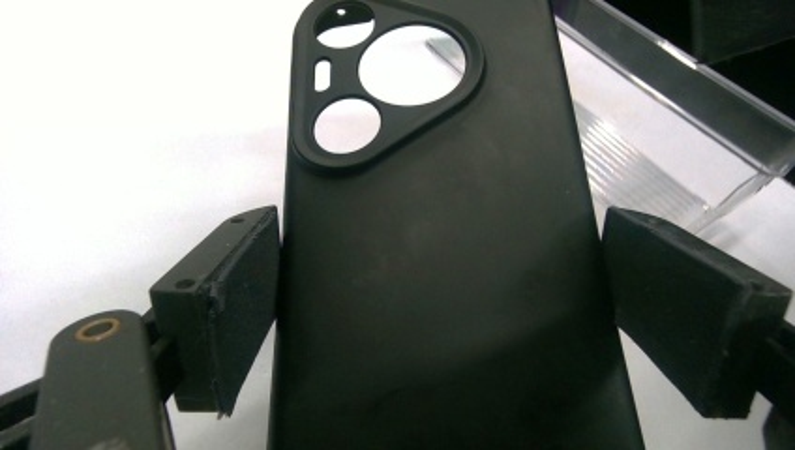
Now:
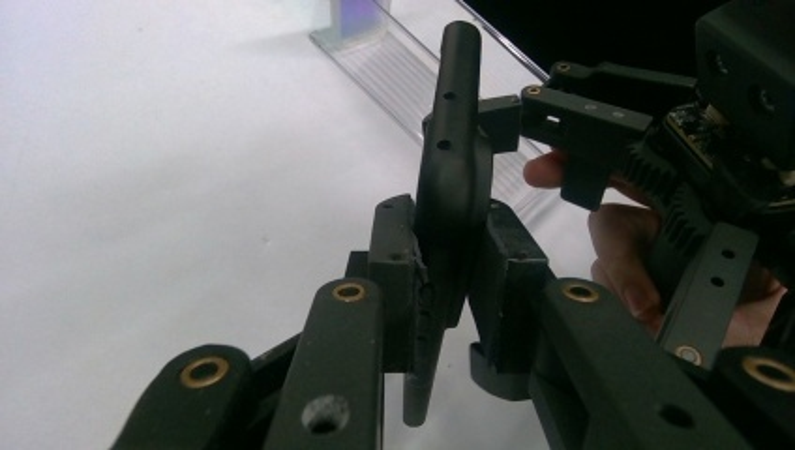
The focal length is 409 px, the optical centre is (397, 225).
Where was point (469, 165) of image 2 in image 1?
moved
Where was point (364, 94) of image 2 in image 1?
hidden
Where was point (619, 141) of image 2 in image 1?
moved
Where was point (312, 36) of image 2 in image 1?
[428, 44]
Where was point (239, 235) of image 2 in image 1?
hidden
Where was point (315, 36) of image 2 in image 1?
[432, 44]
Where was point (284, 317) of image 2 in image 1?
hidden
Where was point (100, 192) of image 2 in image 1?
[187, 148]
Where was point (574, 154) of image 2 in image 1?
moved
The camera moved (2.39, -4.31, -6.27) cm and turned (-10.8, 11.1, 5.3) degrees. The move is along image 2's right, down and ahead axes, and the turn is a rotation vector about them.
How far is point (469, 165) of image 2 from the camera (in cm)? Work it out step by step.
In image 1: it moved, so can't triangulate
Depth by eye ≈ 8.7 cm
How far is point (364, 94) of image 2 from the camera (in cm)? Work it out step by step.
In image 1: hidden, so can't triangulate
Depth by eye ≈ 36.0 cm
